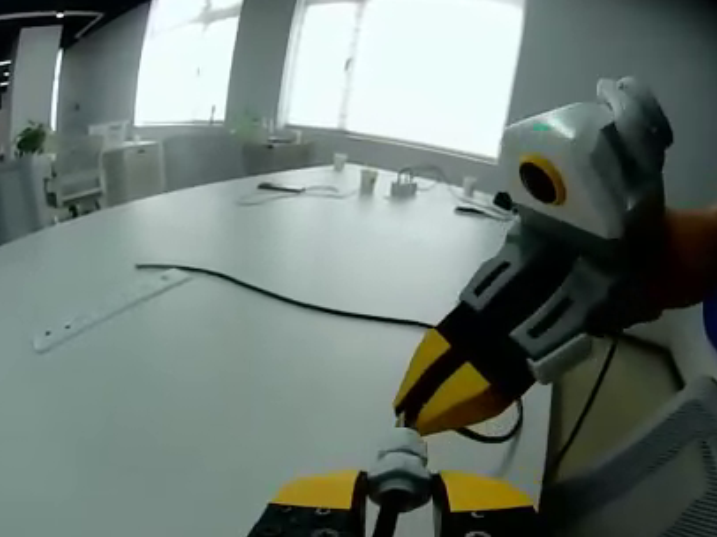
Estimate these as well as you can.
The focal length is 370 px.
<question>Let me know the depth of point (703, 322). I need it in feet. Digits only.</question>
<answer>4.7</answer>
<question>Work out how far point (170, 387) is from the camera's viewpoint. I need it in feet. Digits only.</question>
<answer>1.2</answer>
<question>I'd like the distance from the camera to point (218, 391). I need it in feet. Digits only.</question>
<answer>1.2</answer>
